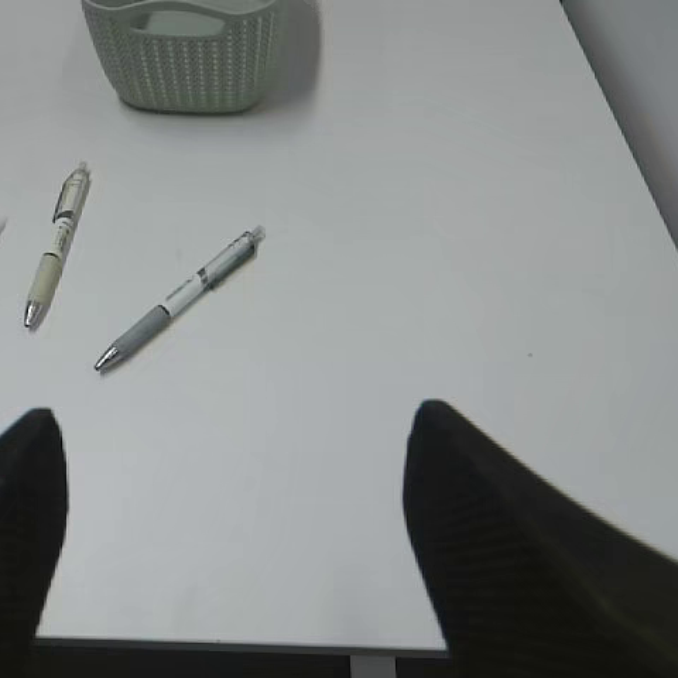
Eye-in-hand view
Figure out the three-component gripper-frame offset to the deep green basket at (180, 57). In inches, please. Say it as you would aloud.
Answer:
Left: one inch / up: one inch / forward: sixteen inches.
